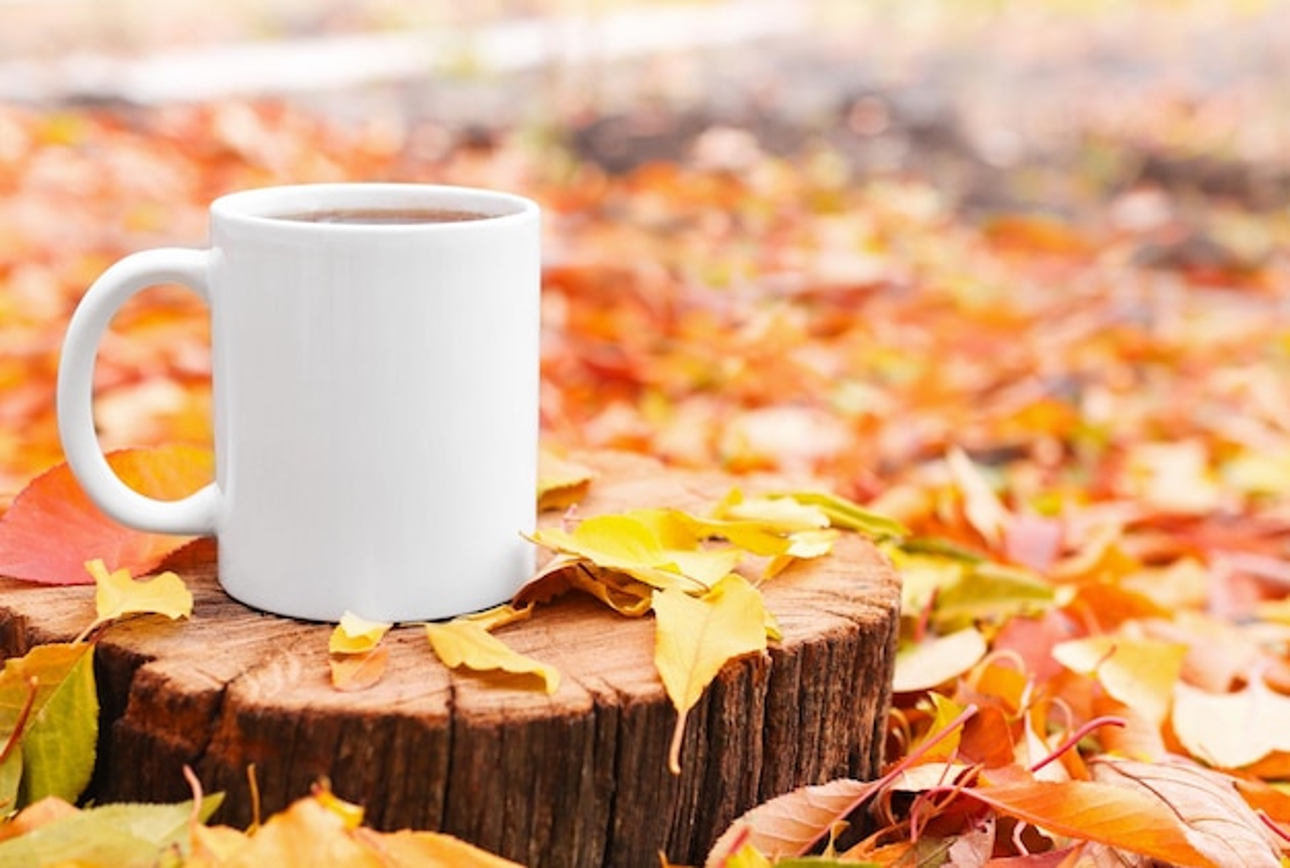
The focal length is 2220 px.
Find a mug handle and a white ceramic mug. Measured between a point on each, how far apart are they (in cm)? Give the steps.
Mug handle: at (83, 394), depth ≈ 54.6 cm
White ceramic mug: at (347, 398), depth ≈ 52.8 cm
Gap across the image ≈ 6.7 cm
Depth gap = 54.6 - 52.8 = 1.8 cm
Total distance = sqrt(gap across the image^2 + depth gap^2) = sqrt(6.7^2 + 1.8^2) = 6.9 cm
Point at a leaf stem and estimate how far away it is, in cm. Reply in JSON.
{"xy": [1078, 739], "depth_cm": 56.0}
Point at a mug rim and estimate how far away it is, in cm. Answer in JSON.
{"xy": [367, 198], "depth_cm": 57.5}
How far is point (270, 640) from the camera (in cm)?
53.8
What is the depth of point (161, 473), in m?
0.606
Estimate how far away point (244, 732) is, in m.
0.506
